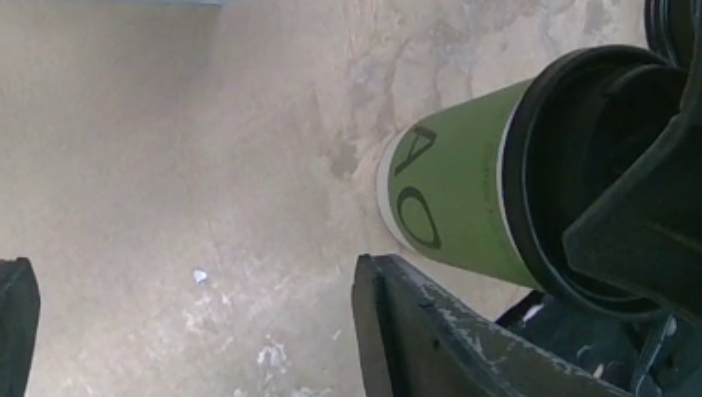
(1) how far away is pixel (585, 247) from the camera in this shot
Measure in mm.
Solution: approx. 232 millimetres
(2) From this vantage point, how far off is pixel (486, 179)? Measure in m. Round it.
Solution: approx. 0.27 metres
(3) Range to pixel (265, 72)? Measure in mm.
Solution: approx. 322 millimetres
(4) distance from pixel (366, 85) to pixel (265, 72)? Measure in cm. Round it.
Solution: approx. 5 centimetres
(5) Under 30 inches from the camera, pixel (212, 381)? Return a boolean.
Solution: true
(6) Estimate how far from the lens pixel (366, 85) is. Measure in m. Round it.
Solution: approx. 0.35 metres
